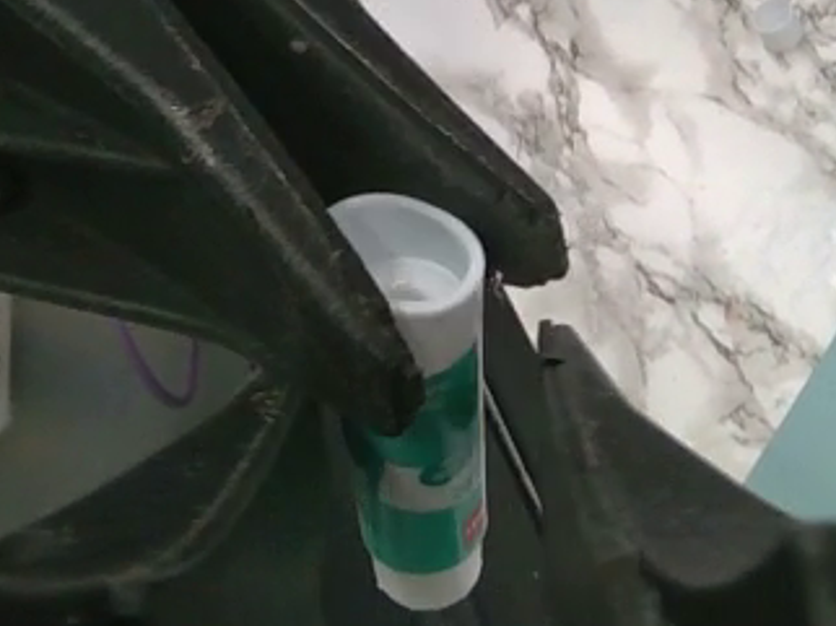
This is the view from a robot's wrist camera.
What is the projected distance from the fingertips to the small white cap at (774, 19) along the approach direction? A rough figure will do. Don't use digits. Three hundred eight millimetres.
How far laterally do the gripper fingers have to travel to be aligned with the small white cap at (774, 19)? A rough figure will do. Don't use digits. Right by one hundred fifty-two millimetres.
What depth would a depth sensor at the camera report for the glue stick? A rough figure will do. Don't use digits. One hundred thirty-two millimetres.
